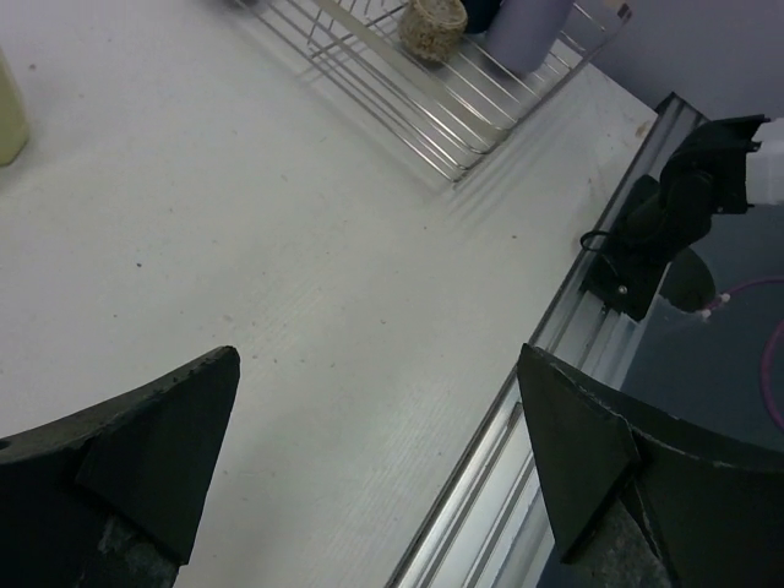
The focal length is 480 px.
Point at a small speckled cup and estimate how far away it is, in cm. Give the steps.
Pixel: (431, 25)
Edges: (398, 31), (463, 31)
Size in pixels = 463 - 398 = 65 px
Physical size ≈ 7.0 cm
Depth = focal length * physical size / size in pixels = 480 * 7.0 / 65 = 51.7 cm
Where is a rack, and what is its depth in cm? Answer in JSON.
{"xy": [453, 110], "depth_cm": 39.5}
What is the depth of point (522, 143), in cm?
55.0
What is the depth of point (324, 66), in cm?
50.7
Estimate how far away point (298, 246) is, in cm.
41.1
